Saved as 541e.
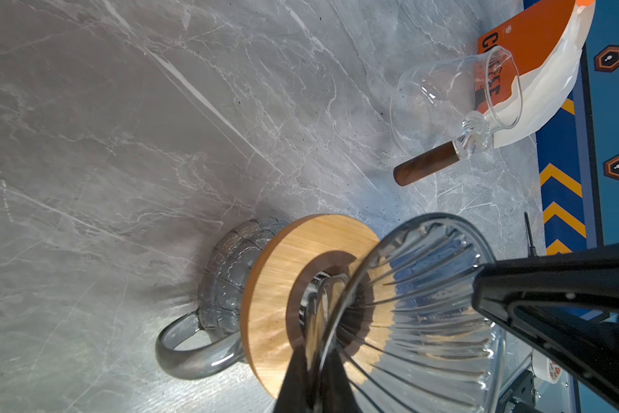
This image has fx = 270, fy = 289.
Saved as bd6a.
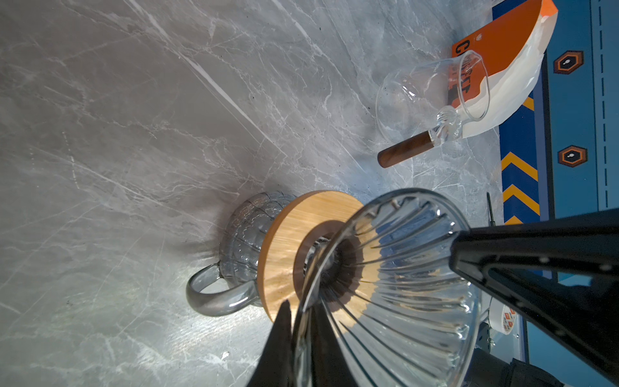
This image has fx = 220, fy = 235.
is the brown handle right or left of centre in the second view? right
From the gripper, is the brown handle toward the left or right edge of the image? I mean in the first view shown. right
